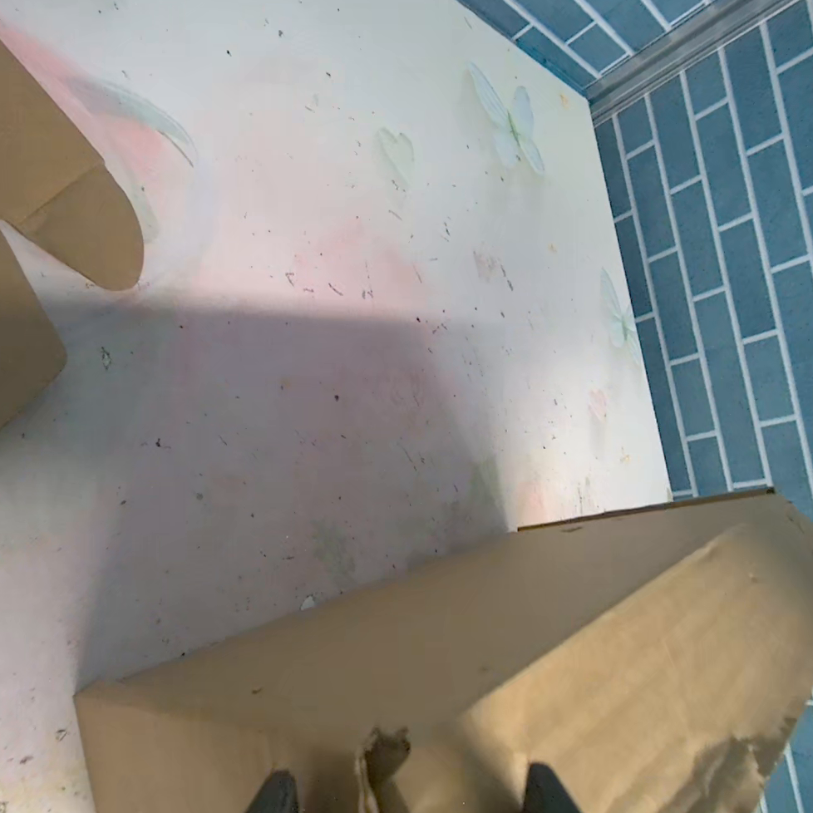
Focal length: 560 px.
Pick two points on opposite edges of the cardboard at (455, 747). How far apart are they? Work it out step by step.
Real size ≈ 23.3 cm
Edge pixels: (96, 805), (810, 690)
Apparent size = √((810 − 96)² + (805 − 690)²) = 723 px
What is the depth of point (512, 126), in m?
0.517
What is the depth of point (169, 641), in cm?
22.5
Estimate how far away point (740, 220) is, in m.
0.647
